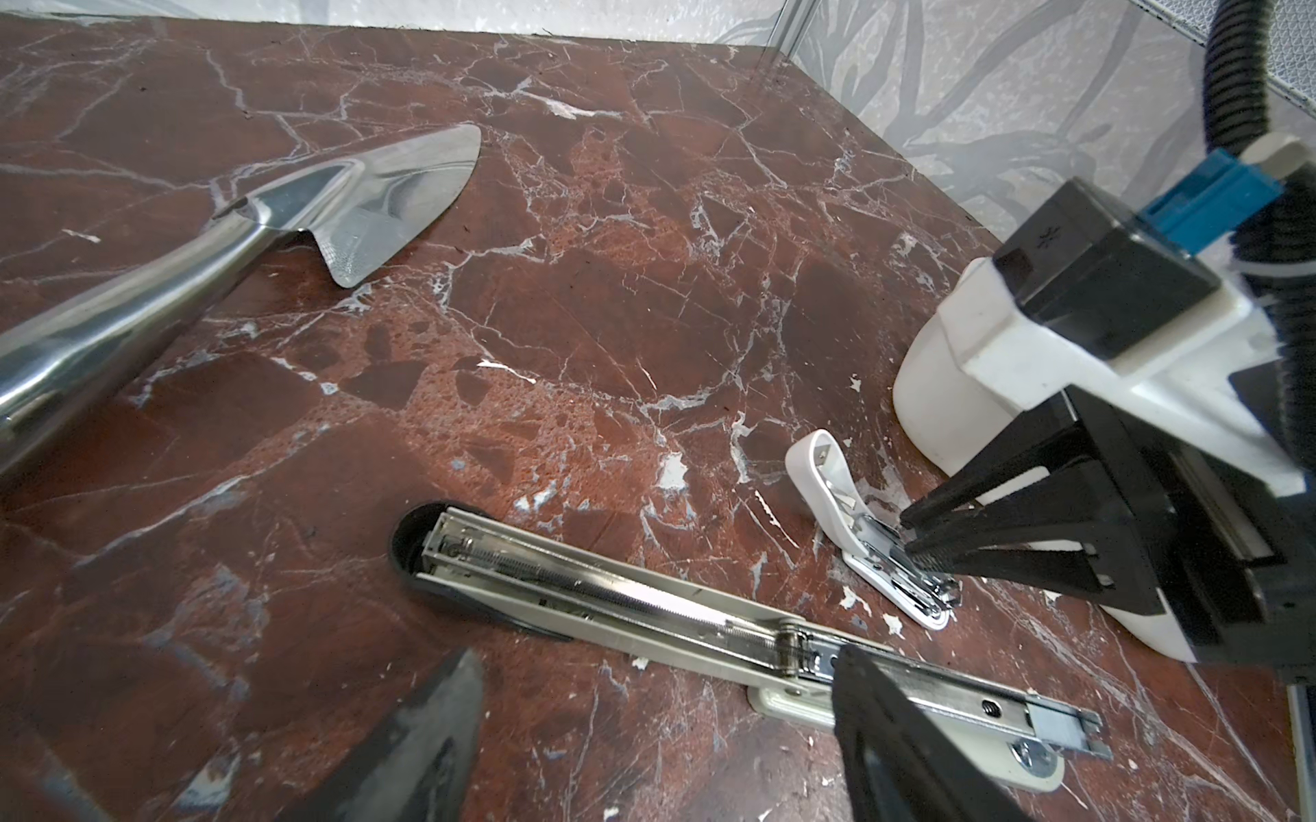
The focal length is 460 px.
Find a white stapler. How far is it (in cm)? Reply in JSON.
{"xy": [831, 477], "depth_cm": 21.7}
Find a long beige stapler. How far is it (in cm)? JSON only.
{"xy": [642, 604], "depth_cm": 16.1}
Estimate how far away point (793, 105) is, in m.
0.544
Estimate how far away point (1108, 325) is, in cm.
11.3
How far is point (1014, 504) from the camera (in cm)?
17.0
